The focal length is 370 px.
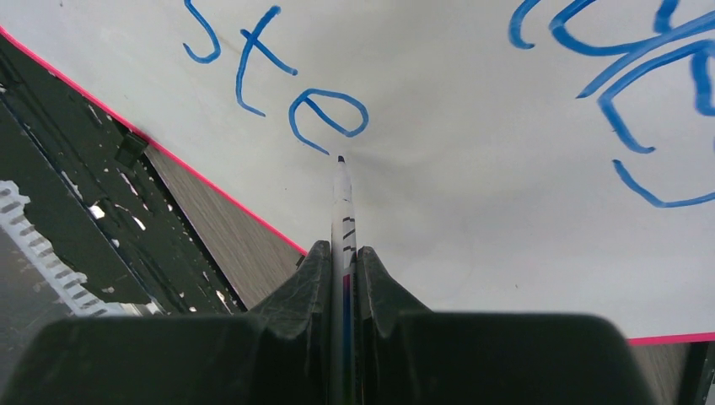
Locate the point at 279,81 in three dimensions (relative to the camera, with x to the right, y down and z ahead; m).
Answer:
(-0.035, -0.060, 0.173)

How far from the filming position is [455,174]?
17.0cm

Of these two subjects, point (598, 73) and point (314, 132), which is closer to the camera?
point (598, 73)

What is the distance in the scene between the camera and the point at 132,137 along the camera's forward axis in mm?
244

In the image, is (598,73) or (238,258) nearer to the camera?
(598,73)

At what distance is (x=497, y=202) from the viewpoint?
6.78 inches

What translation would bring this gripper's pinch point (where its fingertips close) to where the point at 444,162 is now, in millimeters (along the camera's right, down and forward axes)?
(45, -39, 18)

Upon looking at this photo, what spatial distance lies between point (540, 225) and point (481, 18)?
10.0 cm

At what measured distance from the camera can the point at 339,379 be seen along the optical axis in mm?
92

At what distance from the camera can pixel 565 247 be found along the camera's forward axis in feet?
0.575

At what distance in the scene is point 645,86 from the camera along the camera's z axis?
0.374ft

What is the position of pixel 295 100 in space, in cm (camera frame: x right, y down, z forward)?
(-2.8, -5.2, 17.8)

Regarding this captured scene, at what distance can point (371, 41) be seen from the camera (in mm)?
140

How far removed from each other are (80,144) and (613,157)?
34.5 cm

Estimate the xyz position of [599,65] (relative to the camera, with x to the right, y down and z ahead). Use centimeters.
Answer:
(7.9, -4.5, 11.5)

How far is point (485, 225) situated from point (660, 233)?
0.231ft

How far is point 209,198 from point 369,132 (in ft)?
0.601

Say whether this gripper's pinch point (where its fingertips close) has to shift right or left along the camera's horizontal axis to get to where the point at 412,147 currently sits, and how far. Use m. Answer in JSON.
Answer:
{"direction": "right", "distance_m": 0.031}

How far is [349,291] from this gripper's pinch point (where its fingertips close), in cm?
5.3

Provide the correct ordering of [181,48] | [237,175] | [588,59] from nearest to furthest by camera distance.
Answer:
[588,59]
[181,48]
[237,175]

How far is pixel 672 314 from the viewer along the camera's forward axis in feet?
0.586

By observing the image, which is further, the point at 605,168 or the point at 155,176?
the point at 155,176

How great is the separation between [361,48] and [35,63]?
0.270 metres

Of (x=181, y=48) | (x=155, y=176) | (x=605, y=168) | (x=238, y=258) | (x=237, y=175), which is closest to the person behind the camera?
(x=605, y=168)

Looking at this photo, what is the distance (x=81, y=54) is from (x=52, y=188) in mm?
129

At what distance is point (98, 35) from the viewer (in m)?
0.201

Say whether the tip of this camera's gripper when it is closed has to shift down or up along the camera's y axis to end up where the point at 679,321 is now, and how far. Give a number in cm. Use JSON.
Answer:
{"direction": "down", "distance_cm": 3.9}
